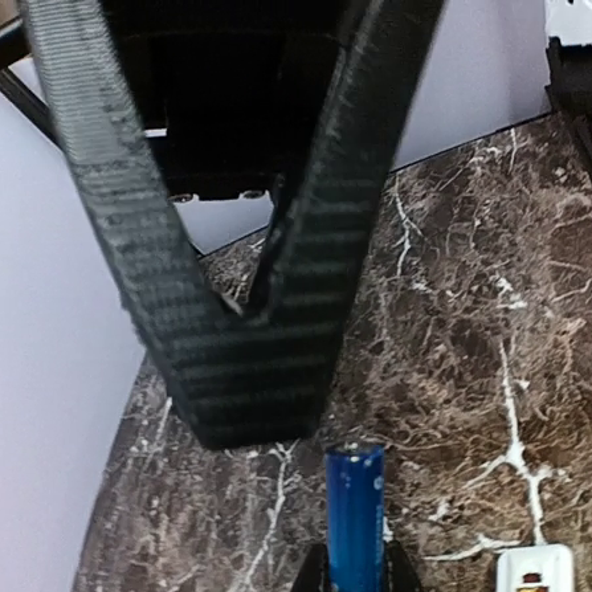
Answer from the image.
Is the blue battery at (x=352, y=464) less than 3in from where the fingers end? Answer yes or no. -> Yes
